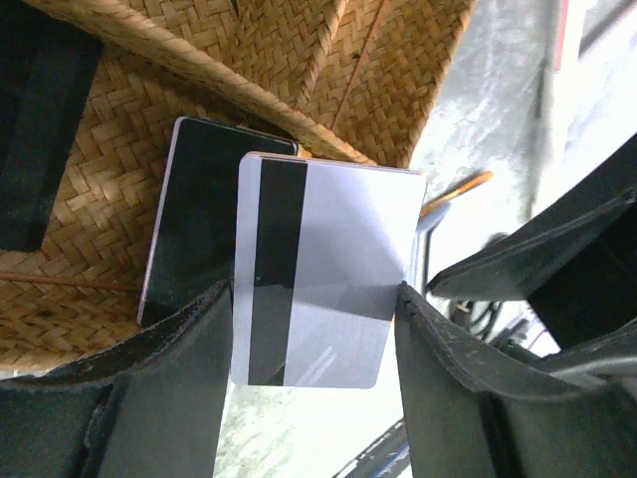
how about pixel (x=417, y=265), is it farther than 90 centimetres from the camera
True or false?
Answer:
False
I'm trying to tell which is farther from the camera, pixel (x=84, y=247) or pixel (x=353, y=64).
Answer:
Pixel (x=353, y=64)
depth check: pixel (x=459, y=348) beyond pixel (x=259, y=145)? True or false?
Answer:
False
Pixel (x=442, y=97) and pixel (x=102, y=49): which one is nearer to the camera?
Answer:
Pixel (x=102, y=49)
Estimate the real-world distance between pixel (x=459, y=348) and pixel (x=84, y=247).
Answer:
16.3 centimetres
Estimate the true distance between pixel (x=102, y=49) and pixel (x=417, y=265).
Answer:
29.5 centimetres
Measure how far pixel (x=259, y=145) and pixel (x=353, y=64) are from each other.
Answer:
10.7 centimetres
